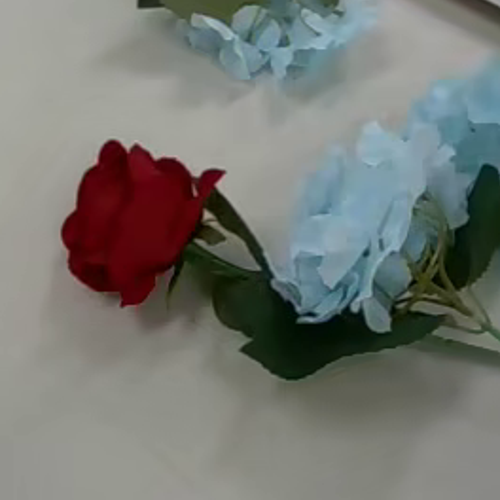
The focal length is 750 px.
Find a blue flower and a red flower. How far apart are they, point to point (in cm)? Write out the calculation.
Blue flower: pixel (355, 232), depth ≈ 34.1 cm
Red flower: pixel (125, 220), depth ≈ 36.6 cm
Gap in the image plane ≈ 10.6 cm
Depth gap = 36.6 − 34.1 = 2.5 cm
Straight-line distance = √(gap in the image plane² + depth gap²) = √(10.6² + 2.5²) = 10.9 cm
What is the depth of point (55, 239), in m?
0.429
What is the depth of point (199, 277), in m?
0.423
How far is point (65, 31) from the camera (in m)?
0.557
